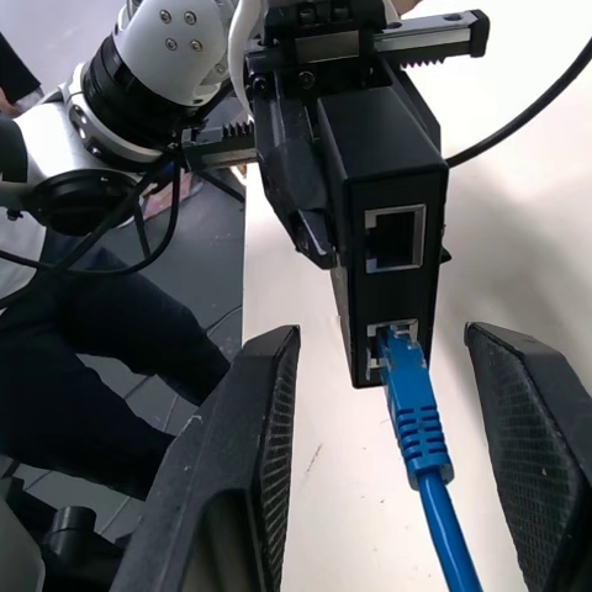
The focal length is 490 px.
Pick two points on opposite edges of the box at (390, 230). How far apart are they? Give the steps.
Physical span ≈ 5.6 cm
Endpoints: (378, 88), (398, 325)
Span in the image = √((398 − 378)² + (325 − 88)²) = 238 px
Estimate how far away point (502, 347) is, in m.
0.09
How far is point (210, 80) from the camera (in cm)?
22.9
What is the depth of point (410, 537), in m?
0.19
